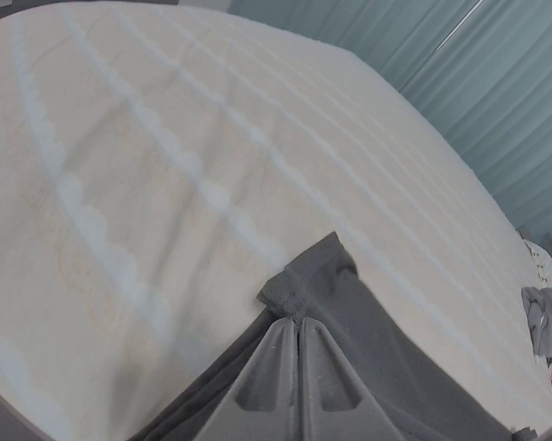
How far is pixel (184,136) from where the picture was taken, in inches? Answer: 6.6 inches
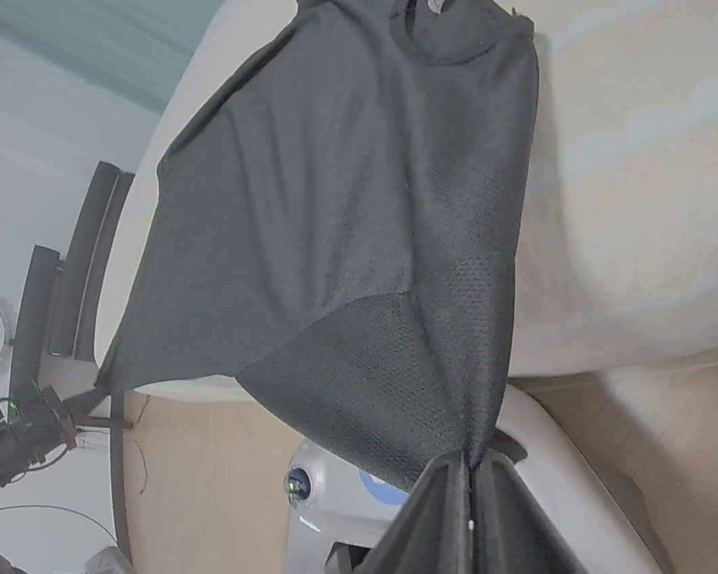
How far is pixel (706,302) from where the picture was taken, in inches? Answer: 4.1 inches
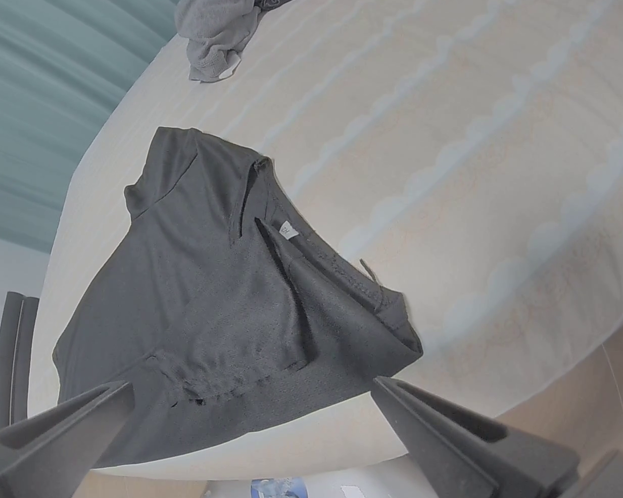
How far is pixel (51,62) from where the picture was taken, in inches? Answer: 31.0 inches
